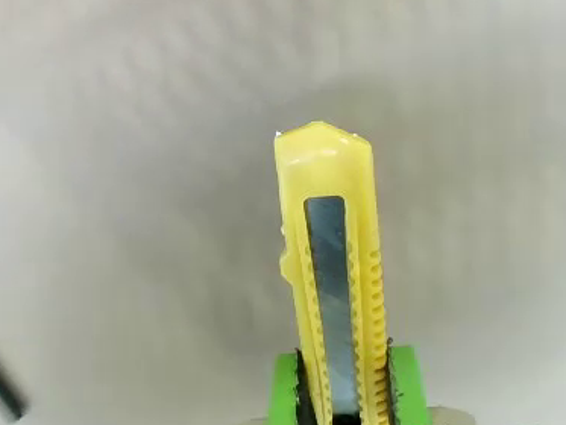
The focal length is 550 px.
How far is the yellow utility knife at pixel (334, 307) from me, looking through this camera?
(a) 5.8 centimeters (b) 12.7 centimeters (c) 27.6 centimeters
b
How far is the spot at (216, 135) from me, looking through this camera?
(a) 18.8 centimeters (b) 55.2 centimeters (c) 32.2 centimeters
a
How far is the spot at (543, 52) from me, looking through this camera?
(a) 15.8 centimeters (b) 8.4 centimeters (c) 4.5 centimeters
a
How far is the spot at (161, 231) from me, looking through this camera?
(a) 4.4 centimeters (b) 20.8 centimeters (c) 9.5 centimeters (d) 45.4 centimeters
b
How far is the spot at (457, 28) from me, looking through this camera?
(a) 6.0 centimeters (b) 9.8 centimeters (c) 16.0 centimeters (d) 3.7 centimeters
c
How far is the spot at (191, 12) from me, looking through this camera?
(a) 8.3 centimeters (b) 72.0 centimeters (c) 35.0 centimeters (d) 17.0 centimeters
d
